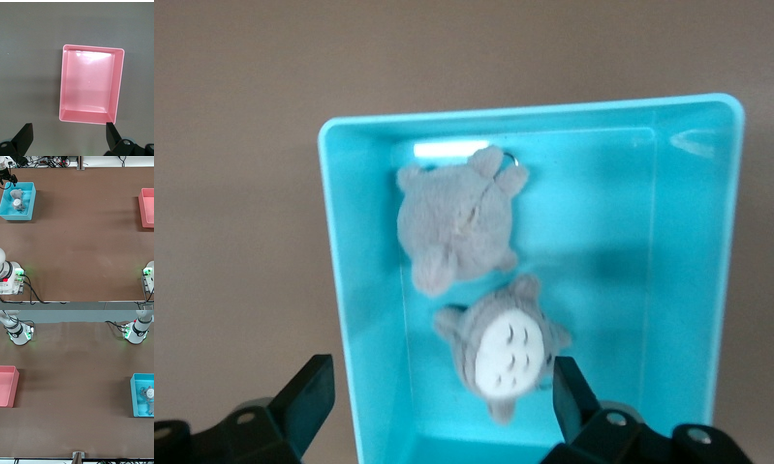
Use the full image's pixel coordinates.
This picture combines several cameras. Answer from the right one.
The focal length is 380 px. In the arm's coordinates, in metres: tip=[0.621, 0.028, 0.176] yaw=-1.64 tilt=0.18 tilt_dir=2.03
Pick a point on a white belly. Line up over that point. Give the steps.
White belly: at (508, 346)
Going straight down, the gripper lands at: (486, 270)
Error right in the picture ≈ 0.024 m
Error up in the picture ≈ -0.041 m
Picture right, in the arm's axes = (cos(yaw), sin(yaw)) = (cos(-1.64), sin(-1.64)) = (-0.069, -0.998)
Picture up, in the arm's axes = (-sin(yaw), cos(yaw)) = (0.998, -0.069)
Move = error right × picture right + error up × picture up = 0.024 × (-0.069, -0.998) + (-0.041) × (0.998, -0.069) = (-0.043, -0.021) m
Target = tip + move = (0.621, 0.028) + (-0.043, -0.021) = (0.578, 0.007) m
Distance to move = √((-0.043)² + (-0.021)²) = 0.048 m
Lined up before the move (within 0.02 m)? 0.048 ≥ 0.02, so no
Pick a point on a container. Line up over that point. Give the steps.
Container: at (618, 241)
Going straight down, the gripper lands at: (486, 270)
Error right in the picture ≈ 0.112 m
Error up in the picture ≈ 0.027 m
Picture right, in the arm's axes = (cos(yaw), sin(yaw)) = (cos(-1.64), sin(-1.64)) = (-0.069, -0.998)
Picture up, in the arm's axes = (-sin(yaw), cos(yaw)) = (0.998, -0.069)
Move = error right × picture right + error up × picture up = 0.112 × (-0.069, -0.998) + 0.027 × (0.998, -0.069) = (0.019, -0.114) m
Target = tip + move = (0.621, 0.028) + (0.019, -0.114) = (0.640, -0.086) m
Distance to move = √(0.019² + (-0.114)²) = 0.116 m
Lined up before the move (within 0.02 m)? 0.116 ≥ 0.02, so no
